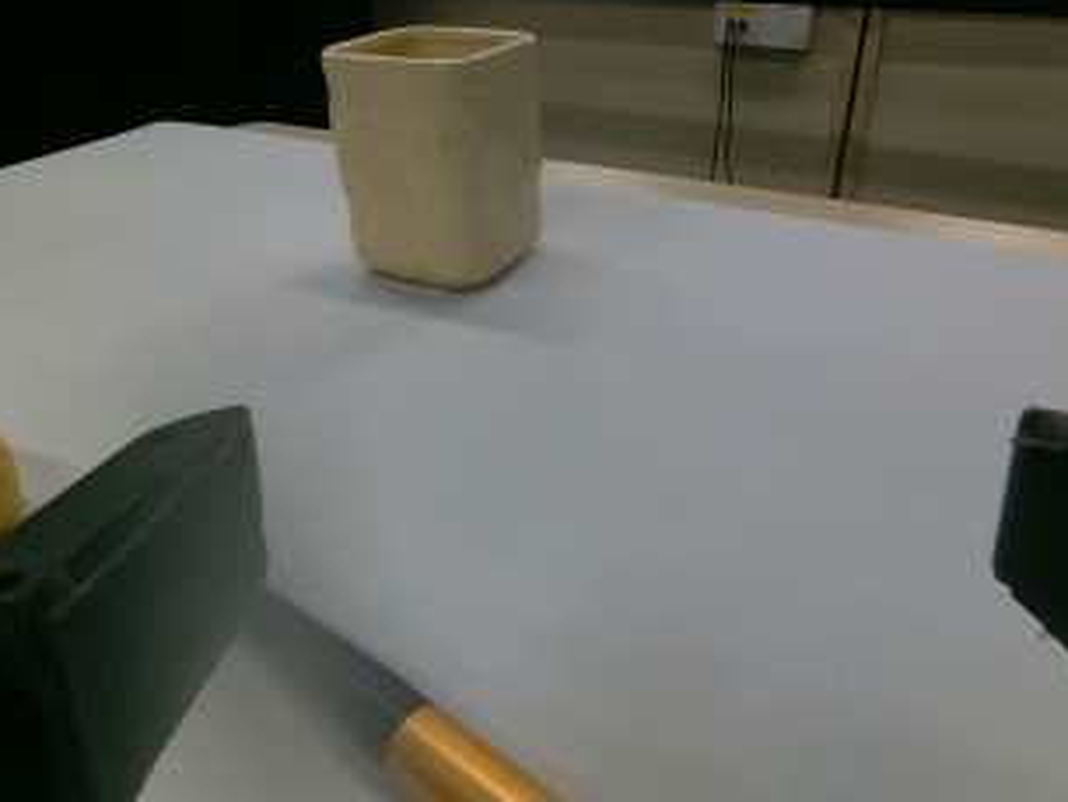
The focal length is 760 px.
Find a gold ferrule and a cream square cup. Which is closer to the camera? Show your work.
Gold ferrule: pixel (442, 761), depth ≈ 15.6 cm
Cream square cup: pixel (432, 85), depth ≈ 31.7 cm
Comparison: 15.6 < 31.7
Answer: gold ferrule
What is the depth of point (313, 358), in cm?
32.4
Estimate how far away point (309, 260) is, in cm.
41.0
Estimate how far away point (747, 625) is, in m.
0.203
